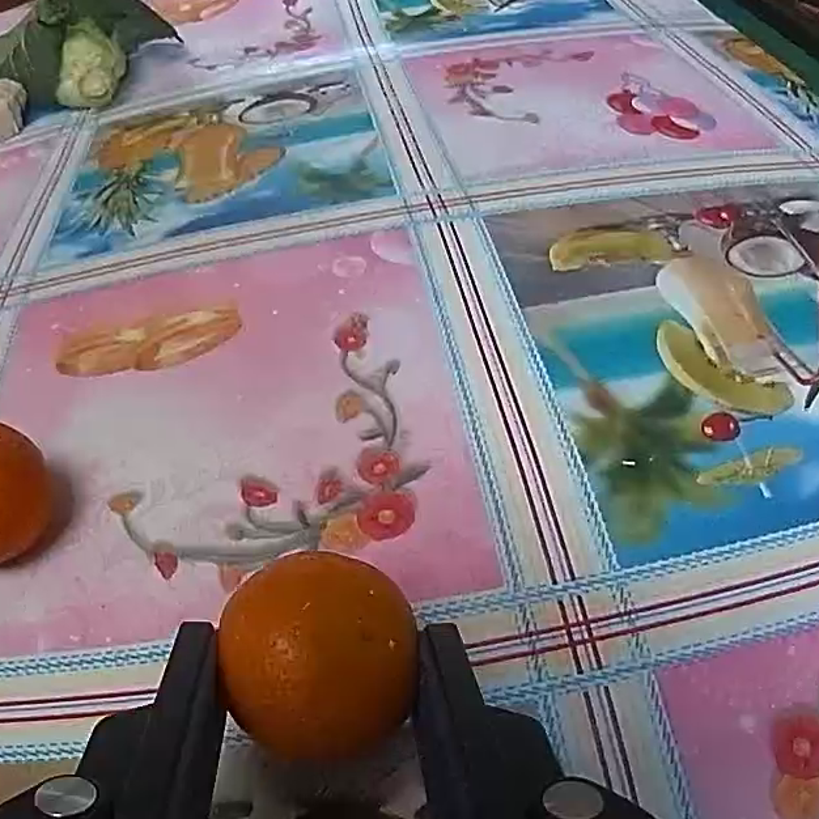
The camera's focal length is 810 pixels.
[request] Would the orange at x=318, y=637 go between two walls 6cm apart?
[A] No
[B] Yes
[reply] [B] Yes
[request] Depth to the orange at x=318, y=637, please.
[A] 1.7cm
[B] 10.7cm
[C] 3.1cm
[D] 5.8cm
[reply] [B] 10.7cm
